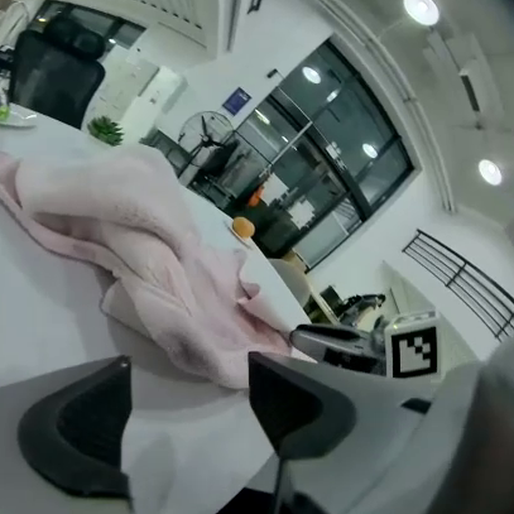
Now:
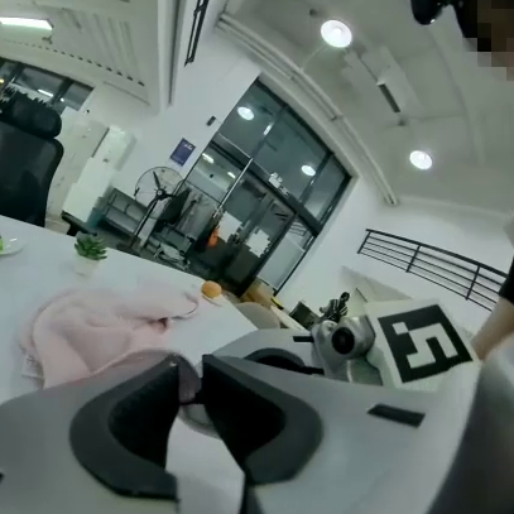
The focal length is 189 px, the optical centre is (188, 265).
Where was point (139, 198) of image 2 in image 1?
[183, 144]
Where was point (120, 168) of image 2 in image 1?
[167, 111]
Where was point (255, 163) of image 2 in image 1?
[315, 127]
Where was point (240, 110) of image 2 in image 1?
[305, 70]
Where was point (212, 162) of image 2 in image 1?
[266, 122]
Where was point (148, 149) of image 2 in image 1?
[199, 94]
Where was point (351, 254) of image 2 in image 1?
[395, 251]
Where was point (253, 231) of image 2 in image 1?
[298, 200]
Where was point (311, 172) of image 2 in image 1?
[372, 153]
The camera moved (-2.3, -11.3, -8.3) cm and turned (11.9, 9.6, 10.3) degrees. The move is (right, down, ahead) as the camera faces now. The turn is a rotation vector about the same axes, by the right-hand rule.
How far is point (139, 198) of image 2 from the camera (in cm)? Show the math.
Same point in image 1: (183, 144)
Lens distortion: too large to triangulate
Depth ~ 316.8 cm
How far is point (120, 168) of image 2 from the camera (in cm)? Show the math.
Same point in image 1: (167, 111)
Lens distortion: too large to triangulate
Depth ~ 301.8 cm
